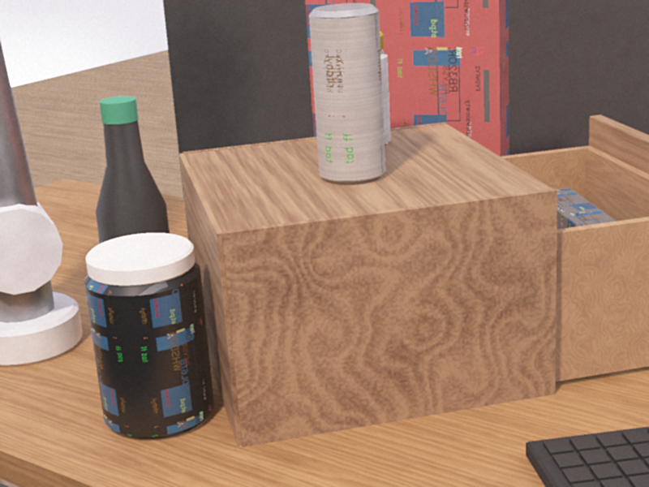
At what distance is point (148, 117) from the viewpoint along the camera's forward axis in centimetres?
513.8

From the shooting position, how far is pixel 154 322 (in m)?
0.794

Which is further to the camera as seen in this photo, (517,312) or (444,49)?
(444,49)

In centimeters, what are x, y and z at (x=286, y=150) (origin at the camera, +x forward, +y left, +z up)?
(97.0, 3.3, 8.2)

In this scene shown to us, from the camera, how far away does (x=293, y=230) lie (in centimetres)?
76.7

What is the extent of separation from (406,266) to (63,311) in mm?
360

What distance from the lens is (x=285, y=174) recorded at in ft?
2.939

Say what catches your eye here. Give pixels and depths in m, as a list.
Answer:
- jar [149, 335]: 0.796 m

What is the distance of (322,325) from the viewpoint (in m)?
0.795

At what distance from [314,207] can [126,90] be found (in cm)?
518.6

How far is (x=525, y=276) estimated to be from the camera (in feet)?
2.694

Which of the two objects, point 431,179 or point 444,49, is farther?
point 444,49

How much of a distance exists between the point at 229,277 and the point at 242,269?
0.011 metres

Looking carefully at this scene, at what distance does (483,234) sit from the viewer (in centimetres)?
80.2

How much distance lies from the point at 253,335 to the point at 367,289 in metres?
0.089

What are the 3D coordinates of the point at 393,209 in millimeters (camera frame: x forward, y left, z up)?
(788, -49, 25)

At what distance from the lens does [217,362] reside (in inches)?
34.56
